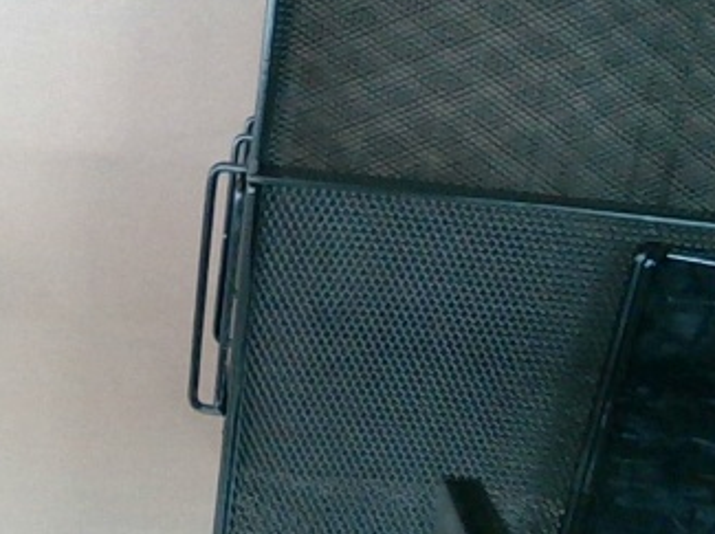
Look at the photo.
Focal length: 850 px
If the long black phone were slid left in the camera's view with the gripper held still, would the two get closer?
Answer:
yes
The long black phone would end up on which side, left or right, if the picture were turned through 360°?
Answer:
right
